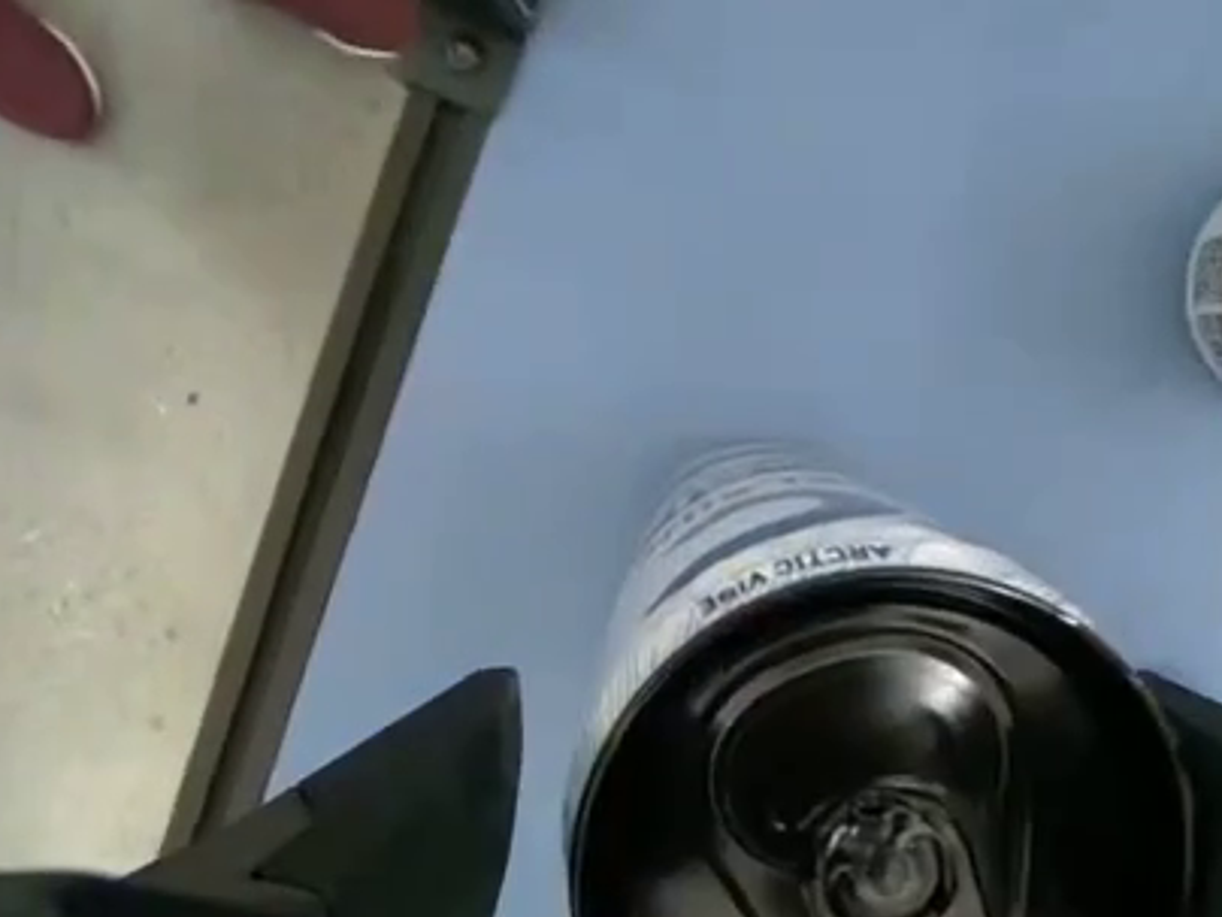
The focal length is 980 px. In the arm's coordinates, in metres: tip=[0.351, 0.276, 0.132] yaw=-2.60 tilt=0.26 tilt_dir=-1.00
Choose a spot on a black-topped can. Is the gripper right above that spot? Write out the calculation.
Black-topped can: pixel (881, 815)
Where the gripper would land: (826, 716)
Error right in the picture ≈ 0.001 m
Error up in the picture ≈ 0.000 m
Picture right, in the arm's axes = (cos(yaw), sin(yaw)) = (cos(-2.60), sin(-2.60)) = (-0.857, -0.516)
Picture up, in the arm's axes = (-sin(yaw), cos(yaw)) = (0.516, -0.857)
Move = error right · picture right + error up · picture up = 0.001 · (-0.857, -0.516) + 0.000 · (0.516, -0.857) = (-0.001, -0.001) m
New position = tip + move = (0.351, 0.276) + (-0.001, -0.001) = (0.350, 0.275) m
Length of the move = √((-0.001)² + (-0.001)²) = 0.001 m
Lined up (within 0.02 m)? 0.001 < 0.02, so yes
